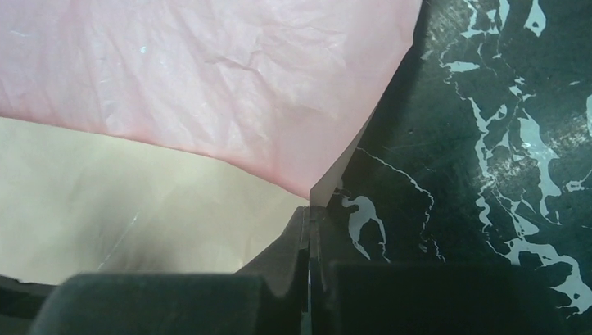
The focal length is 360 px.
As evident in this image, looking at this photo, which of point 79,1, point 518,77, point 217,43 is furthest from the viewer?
point 79,1

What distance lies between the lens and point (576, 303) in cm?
15.5

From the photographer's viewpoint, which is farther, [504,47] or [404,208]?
[404,208]

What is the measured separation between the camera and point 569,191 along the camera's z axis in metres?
0.148

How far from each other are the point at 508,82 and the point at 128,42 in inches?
8.39

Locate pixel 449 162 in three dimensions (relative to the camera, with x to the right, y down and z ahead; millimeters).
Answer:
(73, -2, 165)

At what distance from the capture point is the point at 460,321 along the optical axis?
0.030m

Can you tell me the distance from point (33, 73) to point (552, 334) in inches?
12.74

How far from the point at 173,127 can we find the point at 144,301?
0.199m

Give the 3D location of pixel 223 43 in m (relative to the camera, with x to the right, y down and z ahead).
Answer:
(-0.040, -0.068, 0.198)

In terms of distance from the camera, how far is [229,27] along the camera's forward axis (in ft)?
0.641

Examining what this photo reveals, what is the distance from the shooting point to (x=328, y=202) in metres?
0.194

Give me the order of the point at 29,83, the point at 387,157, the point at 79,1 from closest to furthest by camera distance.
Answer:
the point at 387,157
the point at 79,1
the point at 29,83

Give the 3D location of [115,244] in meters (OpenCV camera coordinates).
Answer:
(-0.121, 0.052, 0.244)

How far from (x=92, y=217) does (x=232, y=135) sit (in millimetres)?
124

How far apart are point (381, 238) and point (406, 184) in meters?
0.033

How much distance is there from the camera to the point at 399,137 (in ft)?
0.566

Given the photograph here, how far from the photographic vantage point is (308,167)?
19.2 centimetres

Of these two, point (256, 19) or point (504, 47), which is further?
point (256, 19)

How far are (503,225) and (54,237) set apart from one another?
0.960 feet

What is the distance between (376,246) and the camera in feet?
0.616

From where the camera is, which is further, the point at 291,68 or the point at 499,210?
the point at 291,68

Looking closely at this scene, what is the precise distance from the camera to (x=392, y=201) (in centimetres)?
18.0
